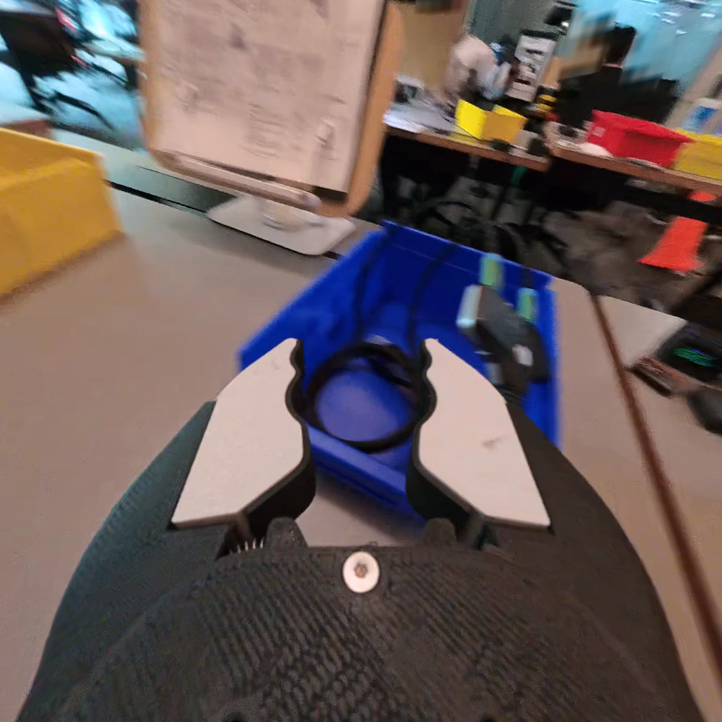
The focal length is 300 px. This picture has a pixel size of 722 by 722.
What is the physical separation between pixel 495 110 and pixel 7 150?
6.611ft

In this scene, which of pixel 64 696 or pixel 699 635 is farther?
pixel 699 635

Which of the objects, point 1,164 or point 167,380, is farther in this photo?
point 1,164

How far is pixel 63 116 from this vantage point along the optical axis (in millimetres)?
2928

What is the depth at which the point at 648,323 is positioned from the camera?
513mm

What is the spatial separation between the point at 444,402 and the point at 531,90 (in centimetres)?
264.6

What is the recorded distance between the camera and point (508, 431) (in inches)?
3.21

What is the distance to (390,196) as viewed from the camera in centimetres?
200.5

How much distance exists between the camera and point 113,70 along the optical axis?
421.5 centimetres

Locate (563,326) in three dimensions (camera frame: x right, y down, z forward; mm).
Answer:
(311, -53, 465)

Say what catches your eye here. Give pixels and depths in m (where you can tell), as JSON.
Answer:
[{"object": "blue bin", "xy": [336, 304], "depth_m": 0.321}, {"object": "yellow bin", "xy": [47, 211], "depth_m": 0.362}, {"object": "stand", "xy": [266, 97], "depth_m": 0.387}, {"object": "coiled black cable", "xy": [363, 443]}, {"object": "black HDMI switch", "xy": [504, 332], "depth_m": 0.200}]

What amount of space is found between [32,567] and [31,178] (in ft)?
1.298

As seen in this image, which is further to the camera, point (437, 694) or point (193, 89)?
point (193, 89)

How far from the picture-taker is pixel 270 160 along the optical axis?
40.3 centimetres

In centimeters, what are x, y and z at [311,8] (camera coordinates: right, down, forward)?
(-5.7, -41.0, 35.2)

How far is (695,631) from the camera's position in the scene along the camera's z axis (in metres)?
0.222

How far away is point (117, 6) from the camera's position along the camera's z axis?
3.717m

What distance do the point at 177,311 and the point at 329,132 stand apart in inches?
11.64
